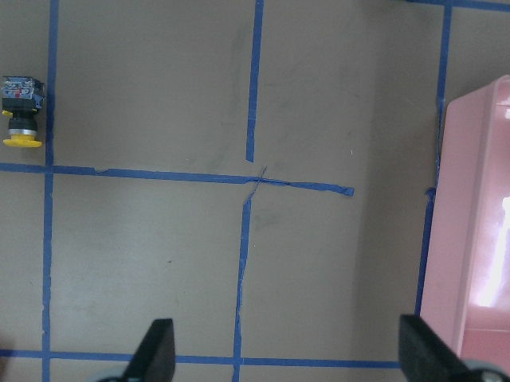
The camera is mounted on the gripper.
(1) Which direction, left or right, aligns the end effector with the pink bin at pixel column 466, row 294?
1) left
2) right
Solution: 2)
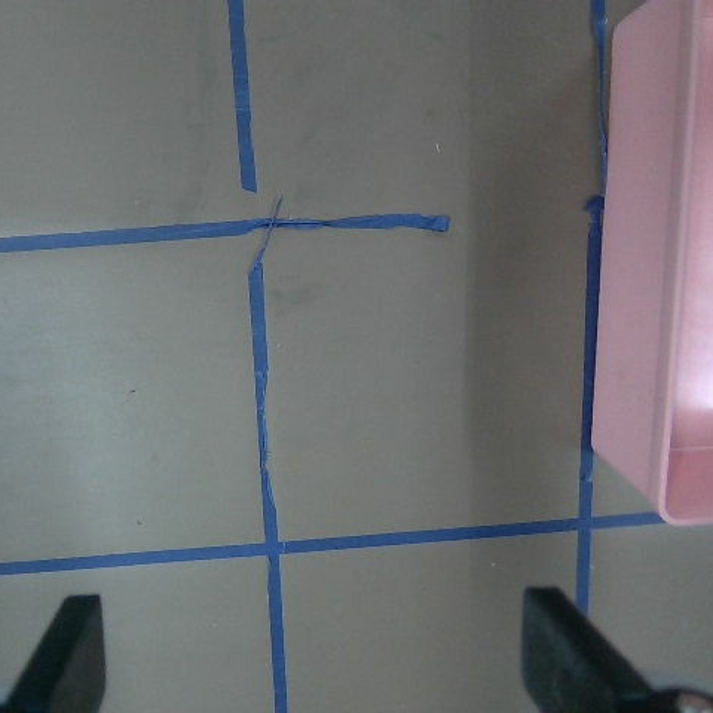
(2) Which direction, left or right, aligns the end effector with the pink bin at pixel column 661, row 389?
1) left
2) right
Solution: 2)
